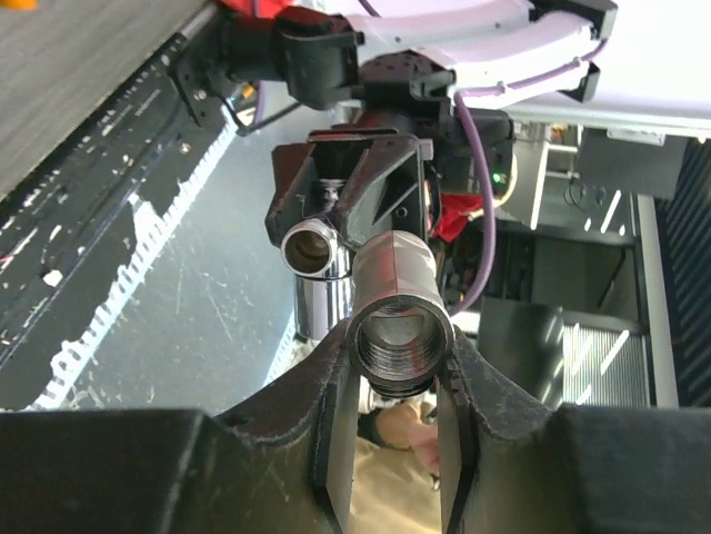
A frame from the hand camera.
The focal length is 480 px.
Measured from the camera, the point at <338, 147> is 25.5 centimetres away.
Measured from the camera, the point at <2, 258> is 33.2 centimetres away.
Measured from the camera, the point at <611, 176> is 95.5 centimetres away.
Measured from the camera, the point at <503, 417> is 7.1 centimetres away.
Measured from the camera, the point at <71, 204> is 37.6 centimetres away.
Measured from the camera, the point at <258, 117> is 61.3 centimetres away.
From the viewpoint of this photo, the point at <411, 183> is 24.5 centimetres away.
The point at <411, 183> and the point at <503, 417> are 18.7 centimetres apart.
